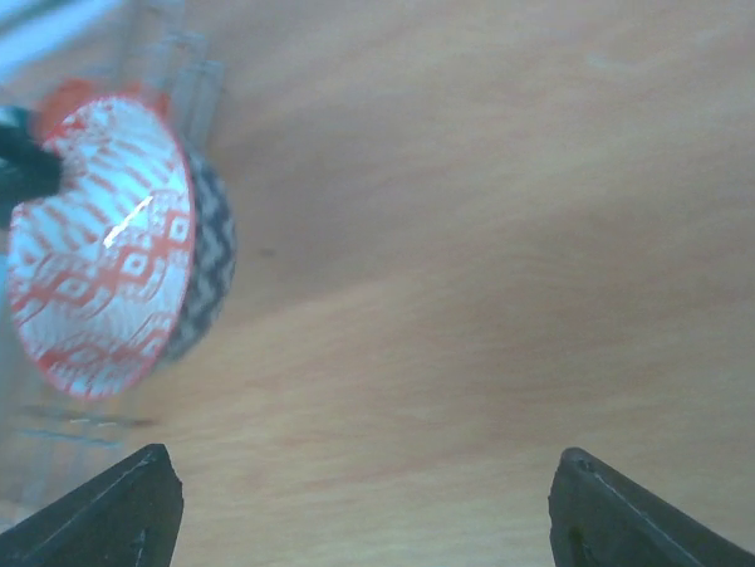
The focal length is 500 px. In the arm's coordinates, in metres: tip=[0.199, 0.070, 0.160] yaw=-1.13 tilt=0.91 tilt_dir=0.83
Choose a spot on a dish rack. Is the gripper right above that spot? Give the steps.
Dish rack: at (48, 440)
Spot straight below the gripper: (514, 484)
Gap right in the image ≈ -0.338 m
Gap up in the image ≈ 0.030 m
Image right, in the arm's axes = (cos(yaw), sin(yaw)) = (cos(-1.13), sin(-1.13)) = (0.427, -0.904)
Image up, in the arm's axes = (-sin(yaw), cos(yaw)) = (0.904, 0.427)
Move = gap right · image right + gap up · image up = -0.338 · (0.427, -0.904) + 0.030 · (0.904, 0.427) = (-0.117, 0.318) m
Goal = tip + move = (0.199, 0.070) + (-0.117, 0.318) = (0.082, 0.388) m
Length of the move = √((-0.117)² + 0.318²) = 0.339 m
Lined up (within 0.02 m)? 0.339 ≥ 0.02, so no
